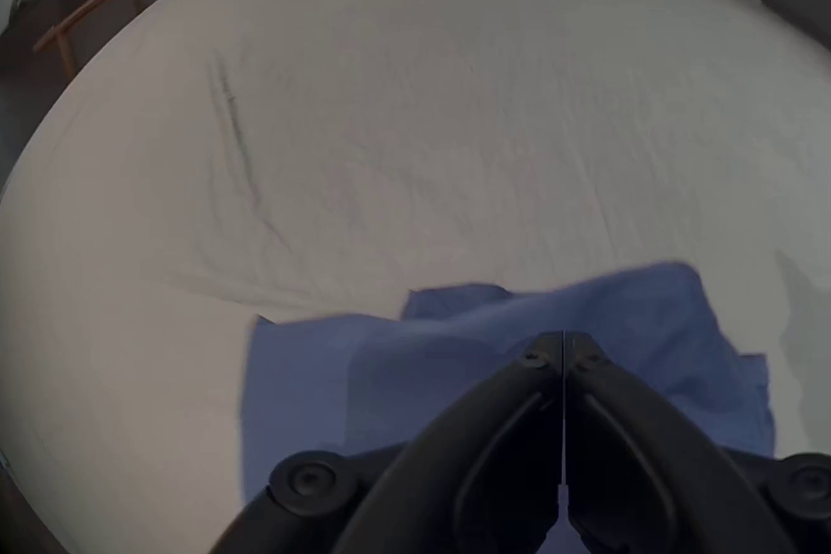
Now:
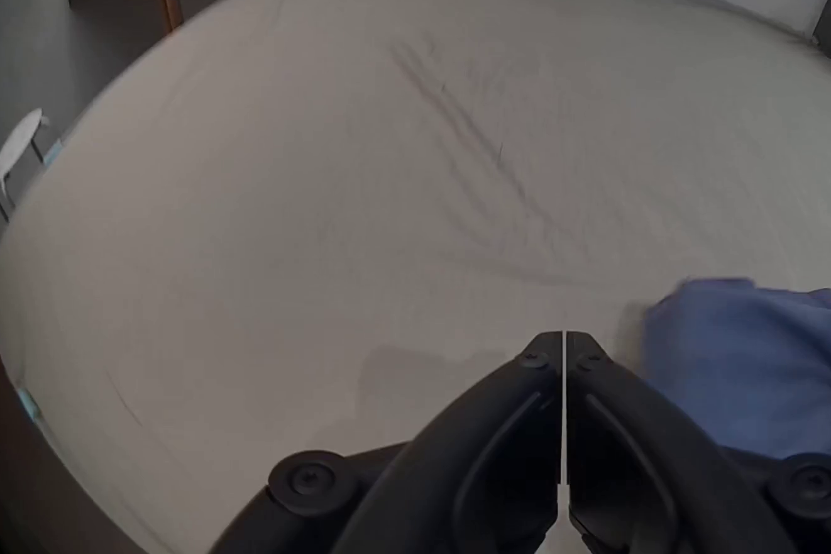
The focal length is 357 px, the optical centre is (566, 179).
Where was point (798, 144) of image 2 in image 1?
[672, 86]
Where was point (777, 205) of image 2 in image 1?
[610, 171]
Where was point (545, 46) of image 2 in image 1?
[360, 26]
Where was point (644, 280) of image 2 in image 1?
[361, 299]
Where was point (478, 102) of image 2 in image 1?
[258, 106]
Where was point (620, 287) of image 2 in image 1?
[330, 308]
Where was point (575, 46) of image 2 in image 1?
[395, 19]
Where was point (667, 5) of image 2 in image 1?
out of view
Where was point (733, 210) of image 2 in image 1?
[529, 187]
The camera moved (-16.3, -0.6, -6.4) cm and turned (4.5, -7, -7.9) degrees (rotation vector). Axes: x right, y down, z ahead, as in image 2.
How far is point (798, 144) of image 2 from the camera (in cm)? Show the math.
Same point in image 1: (672, 86)
Lens distortion: too large to triangulate
Depth ≈ 47.7 cm
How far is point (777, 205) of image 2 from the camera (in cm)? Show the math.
Same point in image 1: (610, 171)
Lens distortion: too large to triangulate
Depth ≈ 35.3 cm
